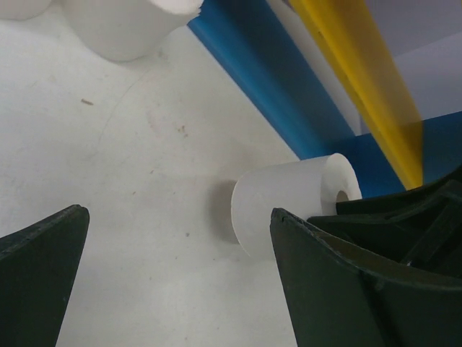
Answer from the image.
(1) Is the plain white roll seen at x=303, y=186 on the gripper's right or left side? Reply in plain English.
Solution: The plain white roll seen at x=303, y=186 lies to the gripper's right.
(2) What forward advance puts the fingertips level with the plain white roll seen at x=303, y=186? Measure in mm. Reply in plain English.
Solution: Counting only the direction the gripper points, the plain white roll seen at x=303, y=186 is ahead of the jaw tips by 98 mm.
